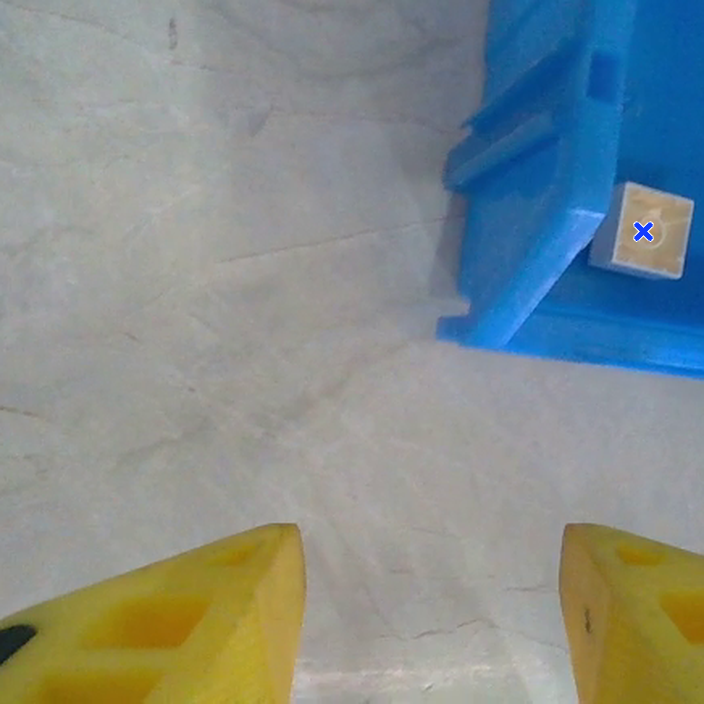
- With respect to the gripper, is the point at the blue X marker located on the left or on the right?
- Pretty sure it's right.
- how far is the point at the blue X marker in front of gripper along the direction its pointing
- 16.9 cm ahead.
